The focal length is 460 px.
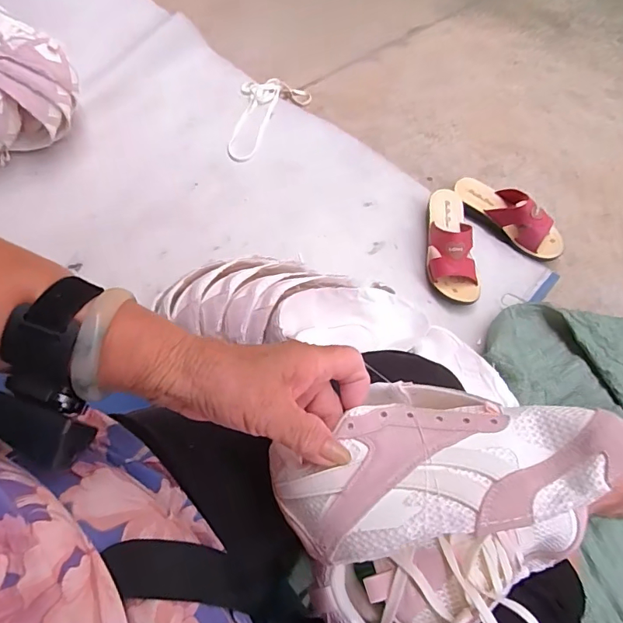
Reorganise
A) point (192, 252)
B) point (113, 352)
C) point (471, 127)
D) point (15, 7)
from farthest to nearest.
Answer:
point (15, 7)
point (471, 127)
point (192, 252)
point (113, 352)

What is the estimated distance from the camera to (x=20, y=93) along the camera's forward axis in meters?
0.84

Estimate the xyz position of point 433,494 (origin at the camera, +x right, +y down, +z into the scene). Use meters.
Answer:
(0.066, 0.099, 0.251)

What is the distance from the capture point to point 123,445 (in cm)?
34.6

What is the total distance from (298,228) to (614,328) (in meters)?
0.59

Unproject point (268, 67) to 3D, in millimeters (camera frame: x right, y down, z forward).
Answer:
(-97, -548, 1044)

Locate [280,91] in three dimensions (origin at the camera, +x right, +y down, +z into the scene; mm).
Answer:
(-68, -486, 1024)

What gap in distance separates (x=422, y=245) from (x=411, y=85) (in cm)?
43.7

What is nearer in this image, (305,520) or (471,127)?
(305,520)

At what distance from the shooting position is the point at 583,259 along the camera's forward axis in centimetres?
88.1

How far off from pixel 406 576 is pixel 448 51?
1151 millimetres

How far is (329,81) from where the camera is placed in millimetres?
1053

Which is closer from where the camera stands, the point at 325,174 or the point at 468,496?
the point at 468,496

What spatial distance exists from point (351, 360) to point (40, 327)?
0.18 meters

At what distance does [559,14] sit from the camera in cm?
117.0

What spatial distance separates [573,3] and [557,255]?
79.7 centimetres

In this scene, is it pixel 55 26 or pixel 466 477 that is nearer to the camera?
pixel 466 477

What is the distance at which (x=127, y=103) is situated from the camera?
1.01 meters

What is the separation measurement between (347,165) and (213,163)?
27.5 cm

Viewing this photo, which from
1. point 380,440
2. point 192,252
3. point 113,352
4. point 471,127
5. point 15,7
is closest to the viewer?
point 113,352

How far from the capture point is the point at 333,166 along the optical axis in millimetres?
948

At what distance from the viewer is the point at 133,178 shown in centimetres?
92.1

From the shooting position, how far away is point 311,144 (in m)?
0.97
